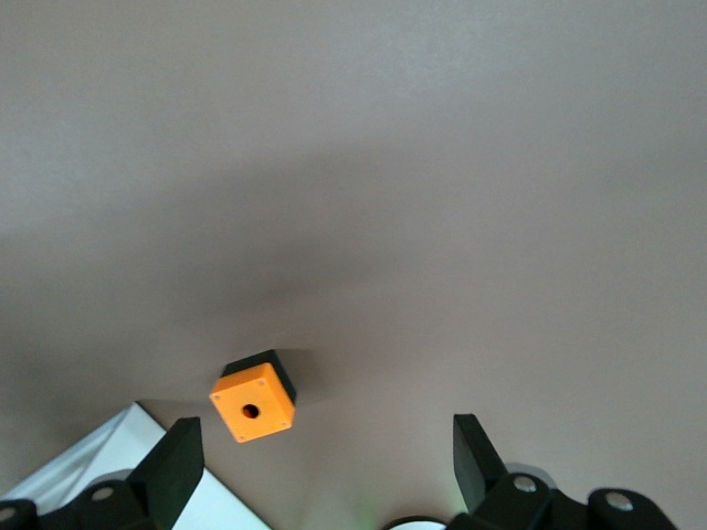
Q: Say which is nearer to the lens: pixel (539, 36) or pixel (567, 274). Answer in a sentence.
A: Pixel (539, 36) is closer to the camera.
Q: Find the real distance, not the image one, between pixel (72, 48) and pixel (685, 72). Tell me briefly.
A: roughly 0.619 meters
Q: Pixel (396, 22) is how far from the camera? Tell me briefly.
A: Estimated at 0.416 meters.
Q: How far back from pixel (230, 189) is pixel (42, 341) along the optical axis? Tell me briefly.
A: Looks like 0.072 meters.
Q: please estimate depth for pixel (685, 72)
Tell me briefly.
A: Roughly 0.428 meters from the viewpoint.
Q: What's the camera depth reading for pixel (72, 48)? Tell me briefly.
A: Close to 0.427 meters.
